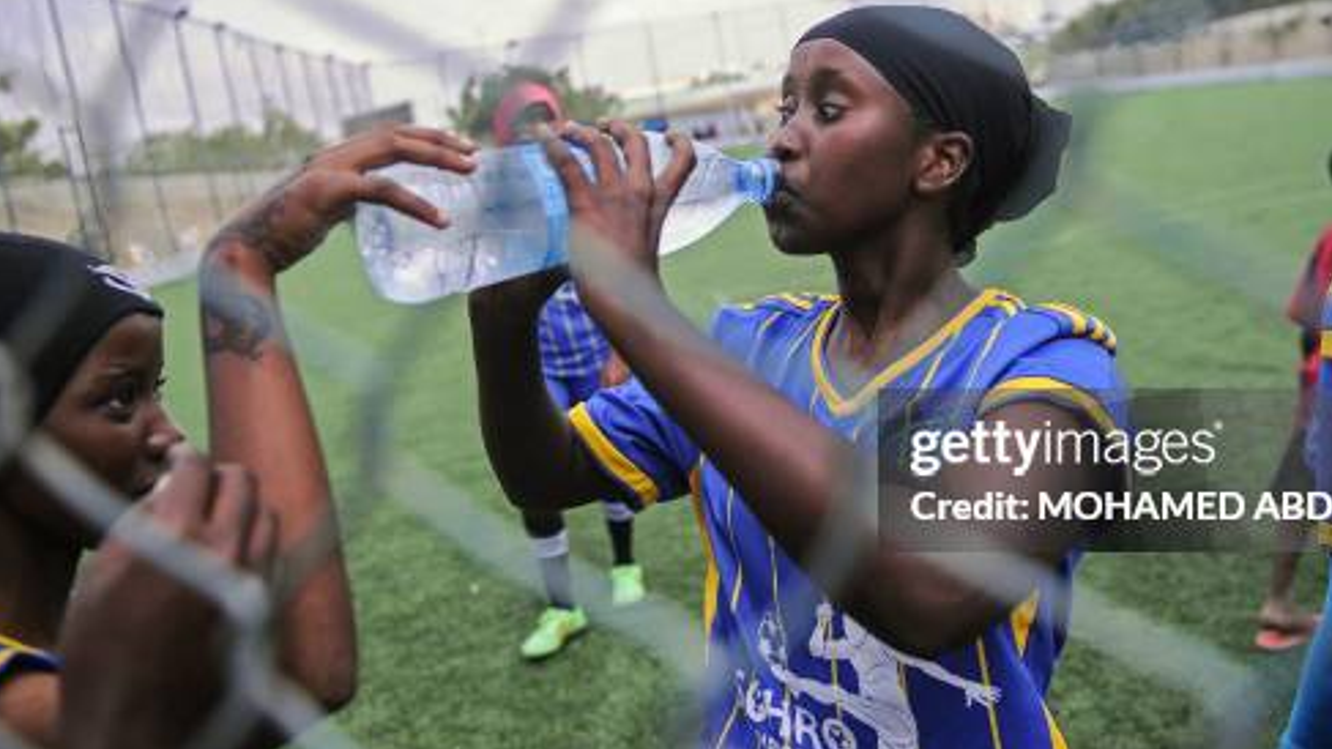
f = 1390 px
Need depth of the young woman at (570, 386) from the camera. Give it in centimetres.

about 357 cm

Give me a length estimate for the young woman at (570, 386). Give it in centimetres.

about 143 cm

